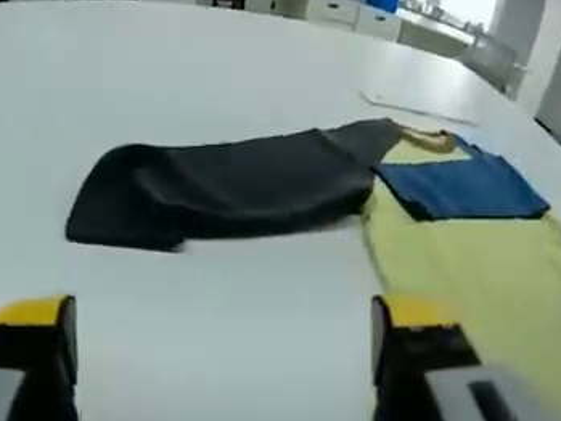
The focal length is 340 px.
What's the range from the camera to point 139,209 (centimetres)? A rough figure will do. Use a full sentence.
The estimated depth of point 139,209 from the camera is 24 cm.
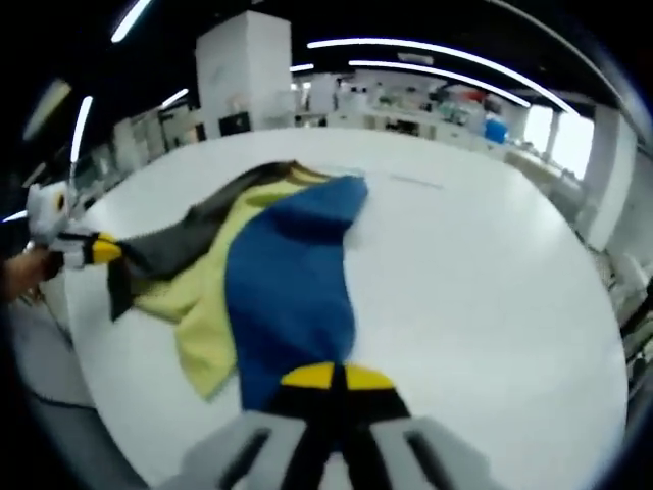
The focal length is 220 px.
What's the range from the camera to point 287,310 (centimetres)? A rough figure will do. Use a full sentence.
The estimated depth of point 287,310 from the camera is 15 cm.
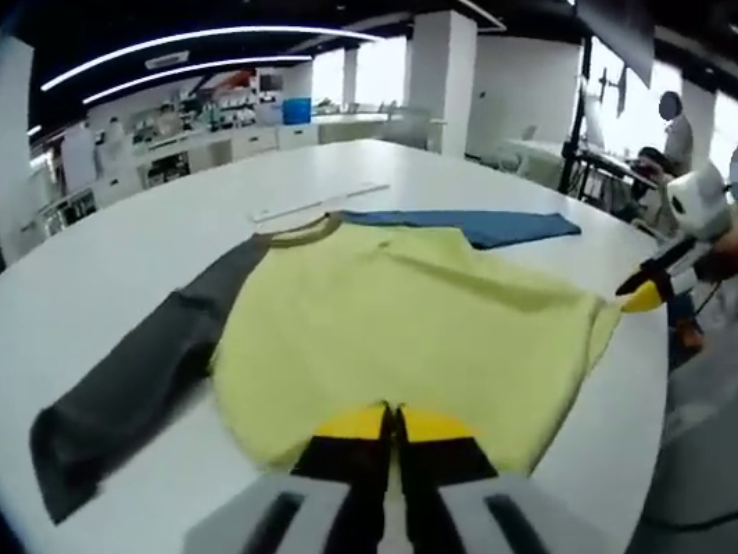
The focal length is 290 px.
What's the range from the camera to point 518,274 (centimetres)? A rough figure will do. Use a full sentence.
The estimated depth of point 518,274 from the camera is 32 cm.
